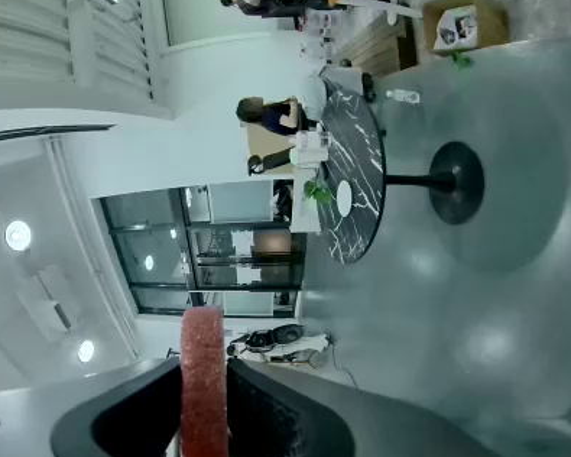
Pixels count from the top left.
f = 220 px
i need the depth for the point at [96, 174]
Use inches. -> approx. 127.2 inches
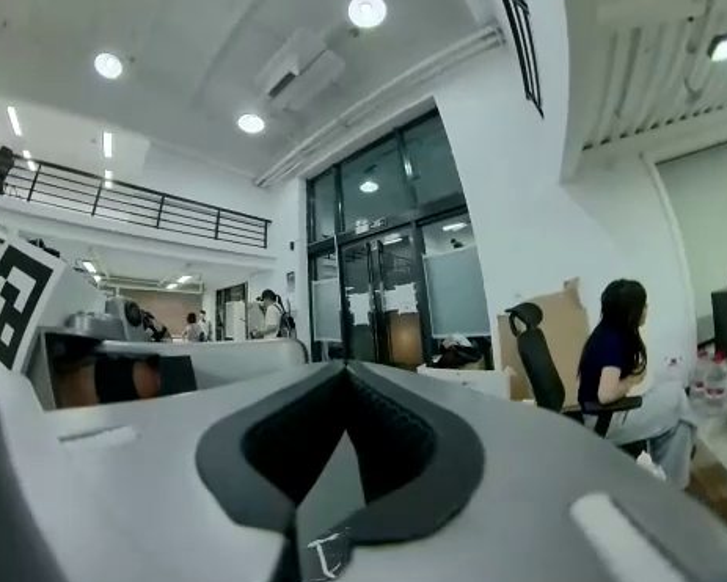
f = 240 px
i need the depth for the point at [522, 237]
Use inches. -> approx. 99.1 inches
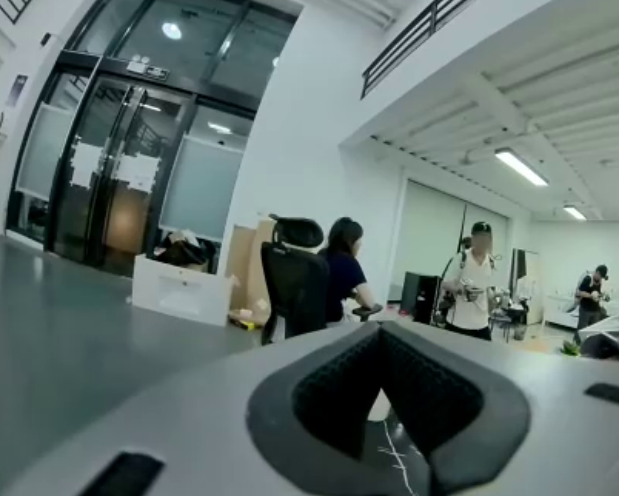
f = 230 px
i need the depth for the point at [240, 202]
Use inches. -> approx. 115.0 inches
